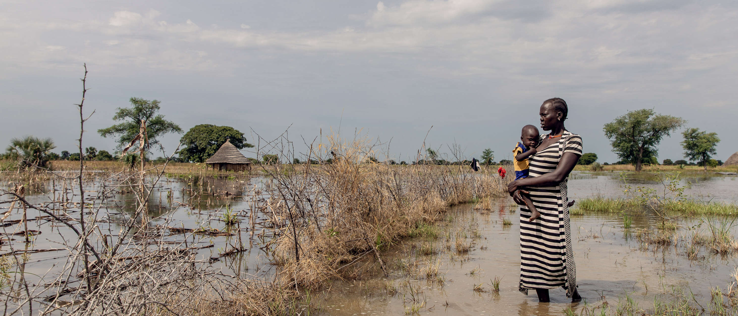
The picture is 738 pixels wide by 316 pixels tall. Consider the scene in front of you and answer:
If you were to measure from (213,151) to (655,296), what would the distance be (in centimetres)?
4767

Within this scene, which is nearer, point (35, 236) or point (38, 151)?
point (35, 236)

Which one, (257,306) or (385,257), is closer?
(257,306)

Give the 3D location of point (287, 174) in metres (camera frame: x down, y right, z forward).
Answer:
(0.20, -0.99, 4.85)

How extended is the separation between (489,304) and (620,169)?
4974 centimetres

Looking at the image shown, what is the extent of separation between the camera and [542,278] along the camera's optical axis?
3.47 metres

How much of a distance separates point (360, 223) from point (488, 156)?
14493 millimetres

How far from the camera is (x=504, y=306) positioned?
3.71m

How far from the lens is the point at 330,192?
233 inches

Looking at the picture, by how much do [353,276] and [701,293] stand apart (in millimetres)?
3581

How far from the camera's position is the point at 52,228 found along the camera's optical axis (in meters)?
8.12

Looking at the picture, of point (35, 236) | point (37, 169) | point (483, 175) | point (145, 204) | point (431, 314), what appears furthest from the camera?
point (37, 169)

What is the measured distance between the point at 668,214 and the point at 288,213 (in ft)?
30.0

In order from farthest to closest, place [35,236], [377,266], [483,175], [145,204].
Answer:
1. [483,175]
2. [35,236]
3. [377,266]
4. [145,204]

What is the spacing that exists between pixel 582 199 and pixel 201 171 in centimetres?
2748

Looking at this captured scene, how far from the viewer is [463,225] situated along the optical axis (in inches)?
331

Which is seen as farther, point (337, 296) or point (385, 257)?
point (385, 257)

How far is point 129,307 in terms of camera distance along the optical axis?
238 centimetres

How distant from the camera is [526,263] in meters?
3.56

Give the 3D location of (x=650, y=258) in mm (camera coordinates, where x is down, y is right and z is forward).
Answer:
(1339, 3736, 5336)

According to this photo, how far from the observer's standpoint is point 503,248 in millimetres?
6262

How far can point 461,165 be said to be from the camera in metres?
14.1

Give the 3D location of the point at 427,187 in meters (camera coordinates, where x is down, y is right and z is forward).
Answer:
(0.77, 1.50, 10.35)
